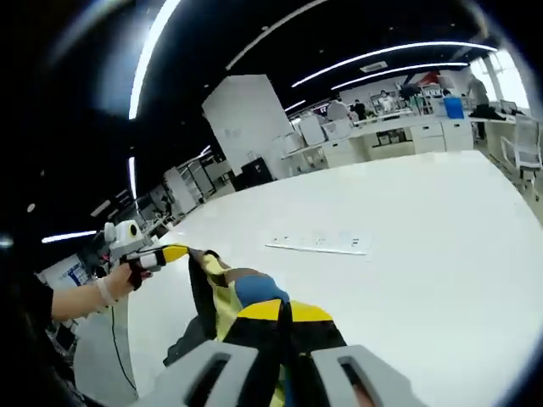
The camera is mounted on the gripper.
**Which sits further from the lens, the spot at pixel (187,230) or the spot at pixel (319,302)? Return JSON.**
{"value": "spot at pixel (187,230)"}

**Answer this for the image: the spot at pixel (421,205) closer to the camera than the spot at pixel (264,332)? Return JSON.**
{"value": false}

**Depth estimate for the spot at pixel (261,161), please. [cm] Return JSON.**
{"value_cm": 261.8}

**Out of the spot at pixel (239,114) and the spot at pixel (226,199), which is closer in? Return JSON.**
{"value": "spot at pixel (226,199)"}

